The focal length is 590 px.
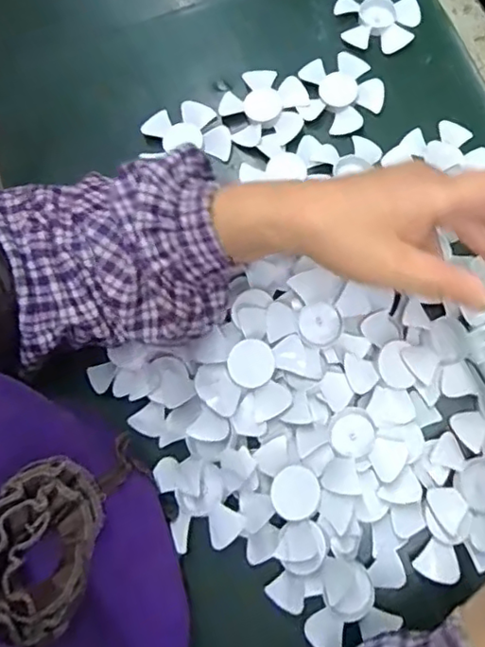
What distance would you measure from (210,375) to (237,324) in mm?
41

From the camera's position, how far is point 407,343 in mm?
412

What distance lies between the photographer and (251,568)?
42.7 cm

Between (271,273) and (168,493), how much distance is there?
0.530 feet

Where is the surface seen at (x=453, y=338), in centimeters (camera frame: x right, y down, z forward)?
(15.3, 0.7, 41.5)

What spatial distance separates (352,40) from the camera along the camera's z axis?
18.42 inches

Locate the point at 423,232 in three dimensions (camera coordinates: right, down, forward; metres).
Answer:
(0.098, -0.051, 0.303)

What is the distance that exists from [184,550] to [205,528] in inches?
0.75

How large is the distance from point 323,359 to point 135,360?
5.30 inches

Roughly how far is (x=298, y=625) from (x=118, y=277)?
0.837 feet

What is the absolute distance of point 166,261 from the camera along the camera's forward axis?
0.341 metres

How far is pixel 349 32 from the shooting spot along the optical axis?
0.469 meters

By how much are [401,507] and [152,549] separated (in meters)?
0.159

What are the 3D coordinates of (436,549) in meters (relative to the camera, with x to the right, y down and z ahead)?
(0.130, 0.140, 0.409)

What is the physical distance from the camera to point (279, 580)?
42.6 centimetres

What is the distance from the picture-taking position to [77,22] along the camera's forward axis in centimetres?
54.6

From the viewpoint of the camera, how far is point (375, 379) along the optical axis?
41.2 cm

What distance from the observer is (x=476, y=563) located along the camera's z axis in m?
0.397
